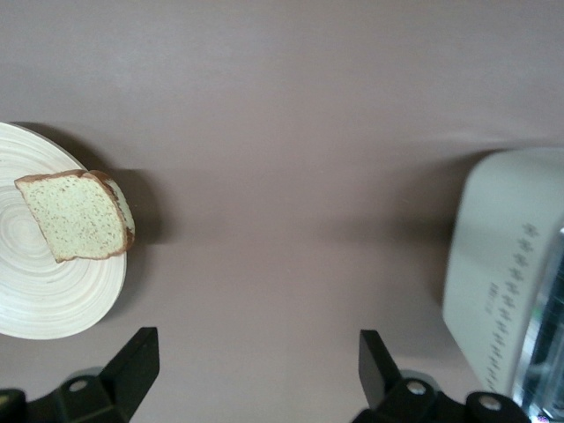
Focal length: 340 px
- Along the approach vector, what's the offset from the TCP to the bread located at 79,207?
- Around 23.4 centimeters
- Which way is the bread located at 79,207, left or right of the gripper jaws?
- Left
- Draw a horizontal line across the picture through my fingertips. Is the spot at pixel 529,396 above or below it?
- Below
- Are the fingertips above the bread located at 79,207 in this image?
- No
